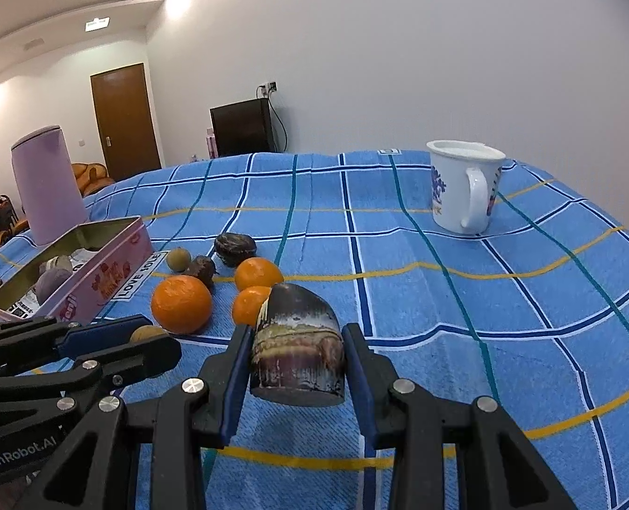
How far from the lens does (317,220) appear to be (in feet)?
1.159

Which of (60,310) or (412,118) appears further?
(412,118)

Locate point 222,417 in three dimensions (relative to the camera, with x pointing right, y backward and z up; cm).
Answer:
(-2.5, -6.7, -4.5)

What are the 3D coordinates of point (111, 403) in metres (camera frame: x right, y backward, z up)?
(-0.057, -0.058, -0.043)

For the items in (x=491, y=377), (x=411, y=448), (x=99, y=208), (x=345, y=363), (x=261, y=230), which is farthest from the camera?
(x=99, y=208)

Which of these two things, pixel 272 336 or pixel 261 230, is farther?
pixel 261 230

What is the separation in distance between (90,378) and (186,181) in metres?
0.436

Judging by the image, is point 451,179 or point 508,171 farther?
point 508,171

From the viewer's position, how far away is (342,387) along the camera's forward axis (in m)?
0.097

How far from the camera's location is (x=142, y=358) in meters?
0.103

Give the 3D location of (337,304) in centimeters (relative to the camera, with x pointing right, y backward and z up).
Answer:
(1.8, -21.3, -3.7)

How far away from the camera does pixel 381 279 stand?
9.17 inches

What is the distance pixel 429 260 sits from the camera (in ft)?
0.791

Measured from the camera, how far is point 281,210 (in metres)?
0.386

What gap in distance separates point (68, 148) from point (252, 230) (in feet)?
14.470

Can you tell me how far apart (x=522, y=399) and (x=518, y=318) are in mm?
80

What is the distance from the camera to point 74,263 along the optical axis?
298 millimetres

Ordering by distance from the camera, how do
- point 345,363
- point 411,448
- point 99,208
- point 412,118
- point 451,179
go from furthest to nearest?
point 412,118, point 99,208, point 451,179, point 345,363, point 411,448

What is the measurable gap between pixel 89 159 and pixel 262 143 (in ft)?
10.529

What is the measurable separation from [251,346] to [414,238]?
0.222 meters

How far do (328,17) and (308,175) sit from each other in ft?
4.557

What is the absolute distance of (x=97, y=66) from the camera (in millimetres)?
2581

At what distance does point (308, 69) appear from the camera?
4.714ft
